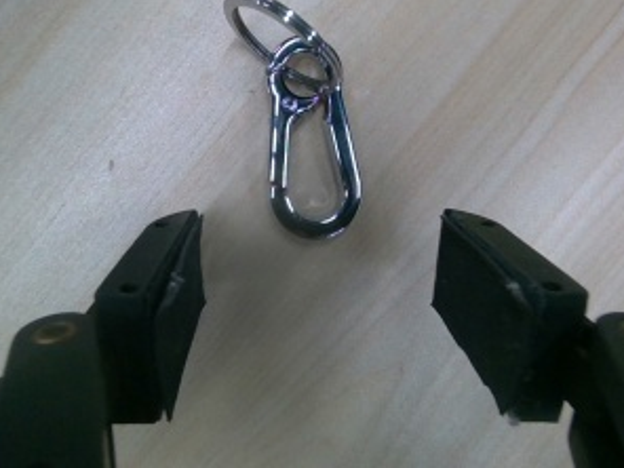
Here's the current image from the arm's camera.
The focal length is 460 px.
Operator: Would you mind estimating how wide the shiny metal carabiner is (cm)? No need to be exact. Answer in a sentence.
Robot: The real-world width of the shiny metal carabiner is close to 2cm.
